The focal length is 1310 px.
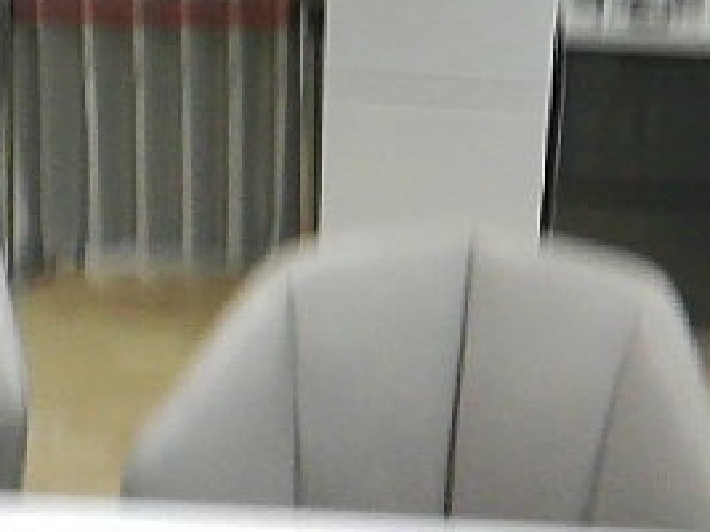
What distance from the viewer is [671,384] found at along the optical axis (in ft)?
3.13

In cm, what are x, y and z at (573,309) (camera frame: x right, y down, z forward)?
(17.3, 3.5, 103.0)

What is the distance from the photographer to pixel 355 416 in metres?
1.06

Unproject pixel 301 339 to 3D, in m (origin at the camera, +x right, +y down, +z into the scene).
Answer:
(-0.043, 0.059, 1.063)

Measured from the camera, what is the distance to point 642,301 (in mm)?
1011

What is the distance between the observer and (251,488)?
40.56 inches

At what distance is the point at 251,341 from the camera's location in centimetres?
105.4

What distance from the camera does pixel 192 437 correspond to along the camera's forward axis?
1.01 metres

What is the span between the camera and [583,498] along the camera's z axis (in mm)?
1008

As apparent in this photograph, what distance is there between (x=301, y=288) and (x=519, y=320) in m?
0.18

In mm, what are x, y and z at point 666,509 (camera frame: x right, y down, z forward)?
(226, 177, 938)

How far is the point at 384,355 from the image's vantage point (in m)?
1.06

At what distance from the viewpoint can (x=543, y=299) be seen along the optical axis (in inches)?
41.05
